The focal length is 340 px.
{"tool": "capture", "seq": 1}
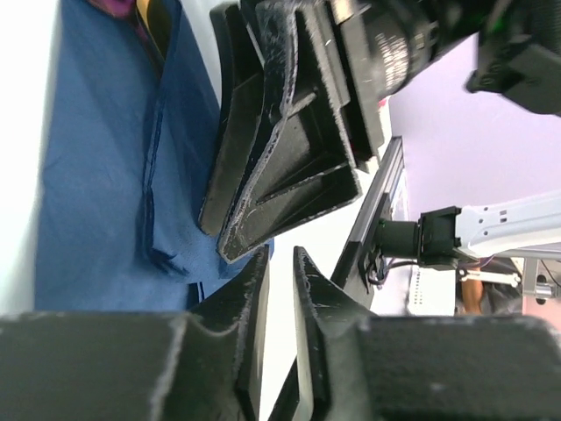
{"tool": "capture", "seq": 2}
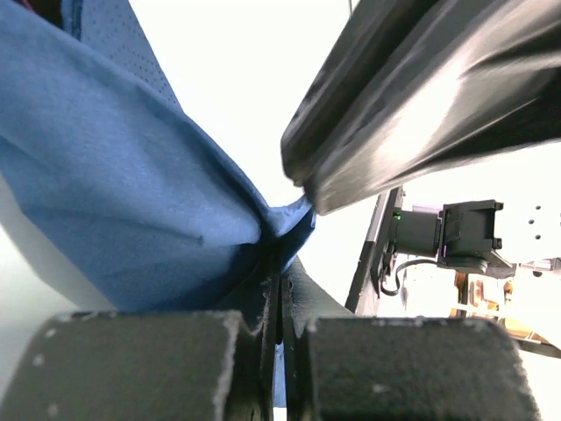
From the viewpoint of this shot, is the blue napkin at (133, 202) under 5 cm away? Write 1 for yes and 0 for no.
0
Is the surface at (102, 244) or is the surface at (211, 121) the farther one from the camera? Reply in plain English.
In terms of distance to the camera, between the surface at (102, 244) and the surface at (211, 121) the larger belongs to the surface at (211, 121).
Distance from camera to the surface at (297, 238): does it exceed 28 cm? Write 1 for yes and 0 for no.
0
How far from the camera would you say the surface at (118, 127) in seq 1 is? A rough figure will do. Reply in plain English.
The estimated depth of the surface at (118, 127) in seq 1 from the camera is 16 cm.
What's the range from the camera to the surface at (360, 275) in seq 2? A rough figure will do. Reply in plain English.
The surface at (360, 275) in seq 2 lies at roughly 39 cm from the camera.
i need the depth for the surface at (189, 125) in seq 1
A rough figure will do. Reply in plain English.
The distance from the camera to the surface at (189, 125) in seq 1 is 20 cm.
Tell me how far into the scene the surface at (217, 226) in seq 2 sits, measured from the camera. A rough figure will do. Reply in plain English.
Seen from the camera, the surface at (217, 226) in seq 2 lies at a depth of 10 cm.
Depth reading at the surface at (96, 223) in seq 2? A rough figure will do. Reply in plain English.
Judging by eye, the surface at (96, 223) in seq 2 is 9 cm from the camera.
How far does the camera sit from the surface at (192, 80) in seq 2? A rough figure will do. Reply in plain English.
The camera is separated from the surface at (192, 80) in seq 2 by 11 cm.
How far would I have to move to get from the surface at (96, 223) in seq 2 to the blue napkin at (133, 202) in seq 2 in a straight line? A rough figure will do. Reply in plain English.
From the surface at (96, 223) in seq 2 to the blue napkin at (133, 202) in seq 2 it is 1 cm.
